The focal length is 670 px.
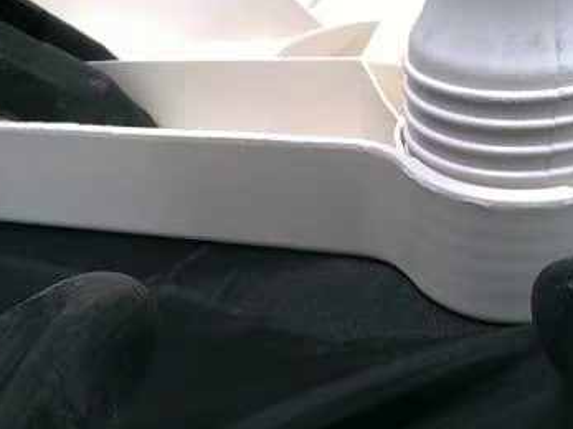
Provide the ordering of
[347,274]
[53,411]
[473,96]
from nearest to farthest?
1. [53,411]
2. [473,96]
3. [347,274]

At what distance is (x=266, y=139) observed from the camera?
155 millimetres

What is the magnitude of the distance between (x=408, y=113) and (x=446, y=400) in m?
0.057

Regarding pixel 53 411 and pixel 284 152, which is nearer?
pixel 53 411

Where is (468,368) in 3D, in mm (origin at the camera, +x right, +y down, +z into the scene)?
(35, 30, 127)

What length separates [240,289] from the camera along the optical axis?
0.164m

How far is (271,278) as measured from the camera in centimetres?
16.6

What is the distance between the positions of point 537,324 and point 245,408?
58 mm

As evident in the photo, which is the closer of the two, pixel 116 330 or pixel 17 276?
pixel 116 330

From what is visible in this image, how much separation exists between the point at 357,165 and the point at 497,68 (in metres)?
0.042

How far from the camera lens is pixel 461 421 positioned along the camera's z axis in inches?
4.84

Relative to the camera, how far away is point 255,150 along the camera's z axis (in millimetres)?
158

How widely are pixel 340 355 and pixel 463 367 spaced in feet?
0.083

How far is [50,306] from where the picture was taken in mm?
80

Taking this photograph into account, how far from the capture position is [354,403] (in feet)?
0.408

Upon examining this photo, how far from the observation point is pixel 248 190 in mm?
167

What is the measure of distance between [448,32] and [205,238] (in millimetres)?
89

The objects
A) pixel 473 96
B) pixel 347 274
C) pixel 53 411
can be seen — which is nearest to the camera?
pixel 53 411

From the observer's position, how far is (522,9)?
0.112 metres

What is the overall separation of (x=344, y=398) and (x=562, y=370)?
44 millimetres

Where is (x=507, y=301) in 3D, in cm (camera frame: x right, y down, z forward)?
(4.6, 1.8, 13.7)

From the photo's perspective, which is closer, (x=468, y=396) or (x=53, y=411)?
(x=53, y=411)

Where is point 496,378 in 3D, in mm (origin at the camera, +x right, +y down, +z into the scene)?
(40, 32, 127)
